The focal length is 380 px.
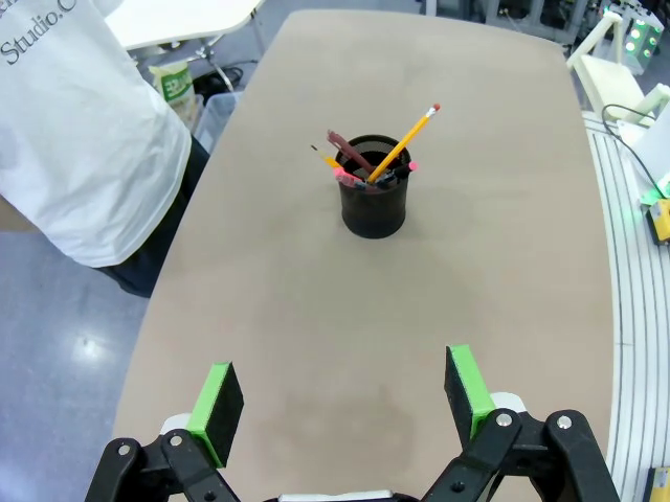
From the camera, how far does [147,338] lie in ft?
1.448

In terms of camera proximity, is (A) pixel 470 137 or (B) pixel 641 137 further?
(B) pixel 641 137

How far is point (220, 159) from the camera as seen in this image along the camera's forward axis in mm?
552

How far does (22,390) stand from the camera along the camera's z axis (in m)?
1.369

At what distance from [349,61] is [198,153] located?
38.3 cm

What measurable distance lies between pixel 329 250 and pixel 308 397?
0.593ft

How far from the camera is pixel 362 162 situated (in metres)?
0.411

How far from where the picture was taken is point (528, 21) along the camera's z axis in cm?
175.9

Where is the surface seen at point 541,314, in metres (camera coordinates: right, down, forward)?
(0.246, 0.068, 0.411)

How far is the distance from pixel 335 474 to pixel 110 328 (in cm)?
152.5

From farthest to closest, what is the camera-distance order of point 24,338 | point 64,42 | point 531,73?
point 24,338
point 531,73
point 64,42

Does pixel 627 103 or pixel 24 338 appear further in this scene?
pixel 24 338

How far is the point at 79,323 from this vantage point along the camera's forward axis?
1.505 metres

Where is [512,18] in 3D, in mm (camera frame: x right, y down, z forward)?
(1053, -1447, 1796)

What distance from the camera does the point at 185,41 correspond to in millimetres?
2310

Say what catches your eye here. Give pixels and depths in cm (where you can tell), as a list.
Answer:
- yellow pen [403,141]
- holder [374,200]: 39.6 cm

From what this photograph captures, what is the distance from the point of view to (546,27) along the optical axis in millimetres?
1766

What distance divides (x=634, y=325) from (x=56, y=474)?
213.5cm
